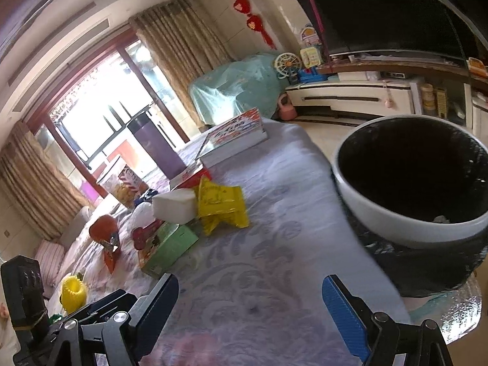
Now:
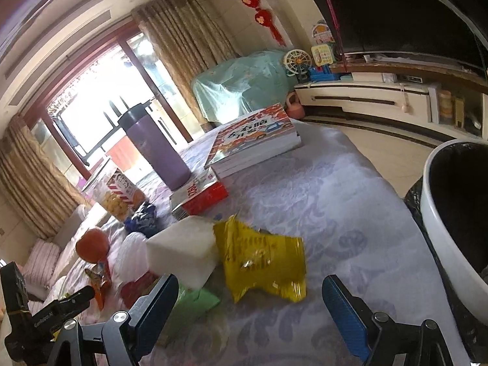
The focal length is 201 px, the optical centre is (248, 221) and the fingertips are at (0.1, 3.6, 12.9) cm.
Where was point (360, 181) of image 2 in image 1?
[296, 157]
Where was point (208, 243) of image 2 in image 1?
[190, 197]
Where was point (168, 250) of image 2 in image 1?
[167, 199]
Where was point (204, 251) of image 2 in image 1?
[189, 199]
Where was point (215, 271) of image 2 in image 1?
[197, 221]
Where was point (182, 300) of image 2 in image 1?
[173, 235]
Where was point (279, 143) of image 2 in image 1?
[249, 139]
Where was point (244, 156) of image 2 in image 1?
[224, 150]
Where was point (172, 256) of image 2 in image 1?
[169, 204]
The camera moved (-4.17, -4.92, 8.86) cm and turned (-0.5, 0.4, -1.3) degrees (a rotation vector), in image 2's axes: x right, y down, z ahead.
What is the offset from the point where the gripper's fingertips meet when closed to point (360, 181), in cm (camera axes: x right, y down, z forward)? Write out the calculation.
Same point in image 1: (296, 157)
Lens distortion: too large to triangulate
Depth ≈ 16.8 cm
Right of the camera ≈ 10.7 cm
Down from the camera ≈ -3.8 cm
From the fingertips = (right, down, depth) - fingertips = (10.7, -3.8, 16.8) - (0.1, 3.6, 12.9) = (10.6, -7.4, 3.9) cm
Between the fingers? no
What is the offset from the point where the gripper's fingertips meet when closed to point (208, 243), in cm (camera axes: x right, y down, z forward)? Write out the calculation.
Same point in image 1: (190, 197)
Lens distortion: small
With the camera's turn undone = (190, 197) rotated by (0.5, -0.4, 1.3) degrees = (189, 194)
Parallax in y = 194 - 243 = -49 px
Pixels from centre = 194 - 221 = -27 px
Depth = (focal length × move down - pixels from centre × move ahead) / parallax = (201 × (-4.92) - (-27) × 8.86) / (-49) = (-988.92 - (-239.22)) / (-49) = -749.7 / (-49) = 15.3 cm
Right of the camera = (x - centre x) × depth / focal length = (208 - 248) × 15.3 / 201 = -3.0 cm
Down from the camera = (y - centre y) × depth / focal length = (243 - 221) × 15.3 / 201 = 1.7 cm
From the fingertips = (right, down, depth) - fingertips = (-3.0, 1.7, 15.3) - (0.1, 3.6, 12.9) = (-3.1, -1.9, 2.4) cm
Between the fingers? no
